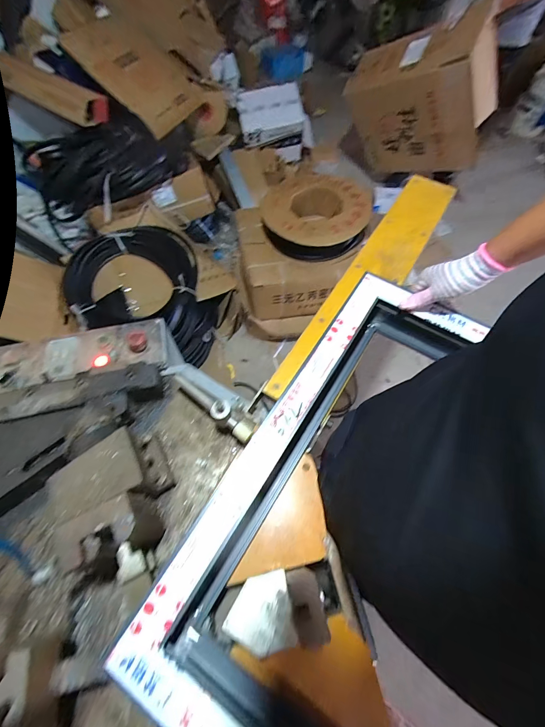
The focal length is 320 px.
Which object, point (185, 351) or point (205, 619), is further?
point (185, 351)

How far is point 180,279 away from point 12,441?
1010 millimetres

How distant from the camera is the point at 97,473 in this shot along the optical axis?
0.405 m

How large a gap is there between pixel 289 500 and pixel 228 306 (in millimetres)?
1222

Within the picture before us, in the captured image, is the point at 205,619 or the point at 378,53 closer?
the point at 205,619

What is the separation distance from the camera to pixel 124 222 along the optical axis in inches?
59.03

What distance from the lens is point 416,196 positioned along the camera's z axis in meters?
0.809

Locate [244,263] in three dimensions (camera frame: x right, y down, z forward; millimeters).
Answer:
(-119, -428, 1356)

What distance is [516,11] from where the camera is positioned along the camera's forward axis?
150.0 cm

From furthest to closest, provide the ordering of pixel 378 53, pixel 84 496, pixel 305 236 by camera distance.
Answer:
1. pixel 378 53
2. pixel 305 236
3. pixel 84 496

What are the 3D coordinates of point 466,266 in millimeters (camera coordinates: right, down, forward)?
(303, -152, 499)

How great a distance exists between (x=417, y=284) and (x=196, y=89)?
69.35 inches

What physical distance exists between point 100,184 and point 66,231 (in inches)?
10.91

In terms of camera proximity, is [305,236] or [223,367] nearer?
[305,236]

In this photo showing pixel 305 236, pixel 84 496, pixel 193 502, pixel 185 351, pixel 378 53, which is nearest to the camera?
pixel 84 496

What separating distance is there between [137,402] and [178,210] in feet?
4.445

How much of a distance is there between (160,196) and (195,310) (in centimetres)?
56.9

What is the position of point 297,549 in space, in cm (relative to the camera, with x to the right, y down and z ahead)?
(3.5, 26.5, 45.6)

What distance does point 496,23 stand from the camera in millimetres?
1525

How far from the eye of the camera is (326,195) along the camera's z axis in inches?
55.62

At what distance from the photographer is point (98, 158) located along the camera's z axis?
1375 millimetres

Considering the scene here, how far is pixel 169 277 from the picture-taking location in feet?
4.916

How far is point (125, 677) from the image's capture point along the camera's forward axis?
329 mm
